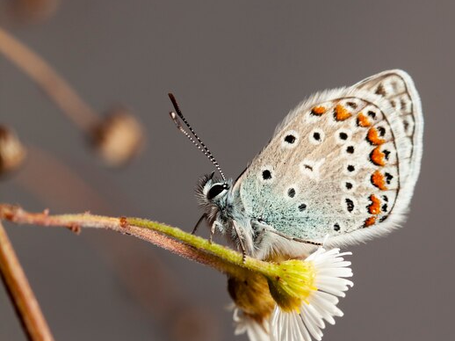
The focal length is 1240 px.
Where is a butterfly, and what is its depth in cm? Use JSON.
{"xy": [322, 171], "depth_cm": 9.0}
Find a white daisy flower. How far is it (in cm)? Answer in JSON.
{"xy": [301, 310], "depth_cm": 8.5}
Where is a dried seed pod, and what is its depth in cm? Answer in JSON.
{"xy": [117, 137], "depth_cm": 9.8}
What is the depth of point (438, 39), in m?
0.14
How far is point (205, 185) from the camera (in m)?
0.09
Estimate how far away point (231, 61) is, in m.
0.14
